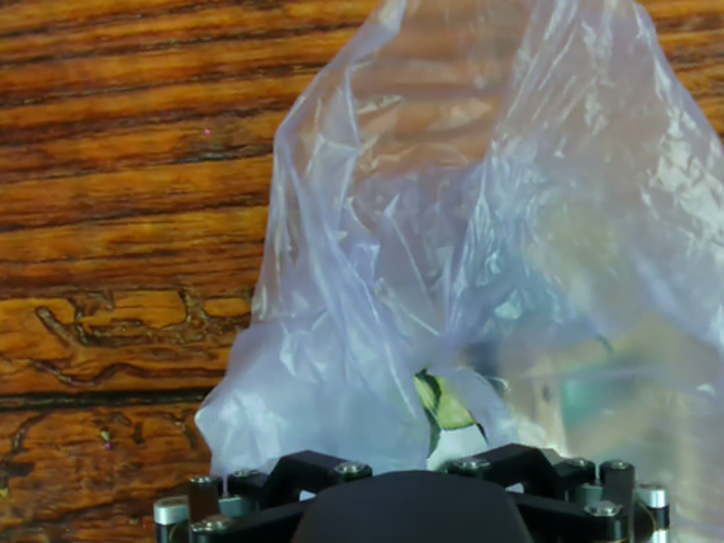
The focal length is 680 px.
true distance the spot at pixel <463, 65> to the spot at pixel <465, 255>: 103 mm
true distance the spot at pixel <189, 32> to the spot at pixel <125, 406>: 209 mm
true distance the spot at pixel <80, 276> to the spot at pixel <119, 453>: 100 mm
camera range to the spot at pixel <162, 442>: 391 mm
